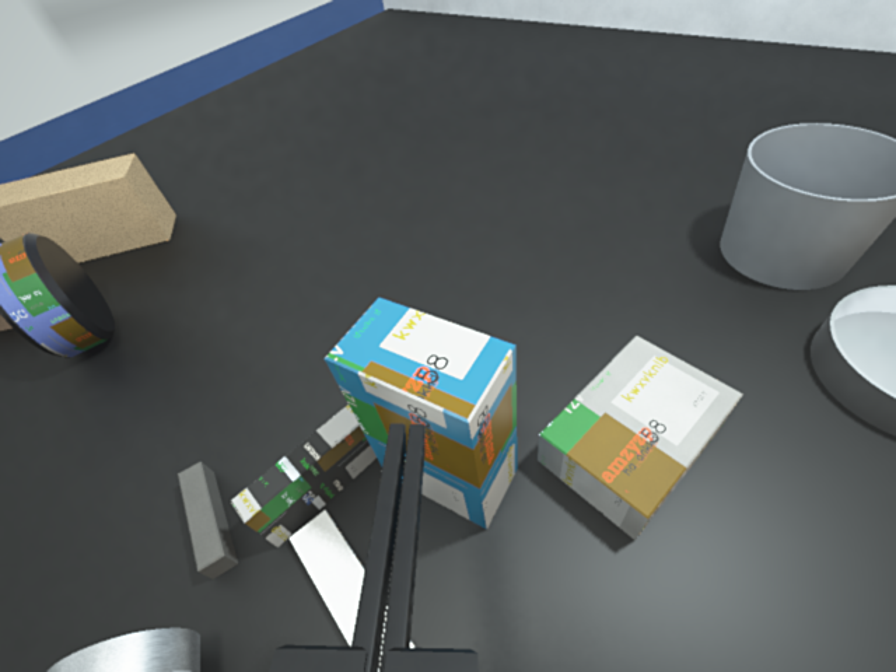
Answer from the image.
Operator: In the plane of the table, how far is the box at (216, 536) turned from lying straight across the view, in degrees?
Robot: 58°.
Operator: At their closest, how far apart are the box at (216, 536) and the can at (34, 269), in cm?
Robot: 14.0 cm.
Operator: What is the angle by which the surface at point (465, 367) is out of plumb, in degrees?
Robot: 90°.
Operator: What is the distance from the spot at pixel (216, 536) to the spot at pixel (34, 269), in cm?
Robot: 21.3 cm.
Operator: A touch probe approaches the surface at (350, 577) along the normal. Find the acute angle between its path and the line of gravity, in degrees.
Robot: 0°.
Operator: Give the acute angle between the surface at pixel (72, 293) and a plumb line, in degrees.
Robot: 0°.
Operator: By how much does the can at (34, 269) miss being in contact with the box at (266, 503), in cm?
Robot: 19.2 cm.
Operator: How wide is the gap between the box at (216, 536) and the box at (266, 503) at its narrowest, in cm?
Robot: 1.6 cm.
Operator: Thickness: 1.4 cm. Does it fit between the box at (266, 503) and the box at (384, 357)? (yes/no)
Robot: No.
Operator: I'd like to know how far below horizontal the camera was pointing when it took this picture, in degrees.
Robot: 49°.
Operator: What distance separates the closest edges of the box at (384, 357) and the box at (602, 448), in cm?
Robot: 1.2 cm.
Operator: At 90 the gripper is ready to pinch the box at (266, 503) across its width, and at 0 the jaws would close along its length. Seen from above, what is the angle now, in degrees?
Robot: 46°.
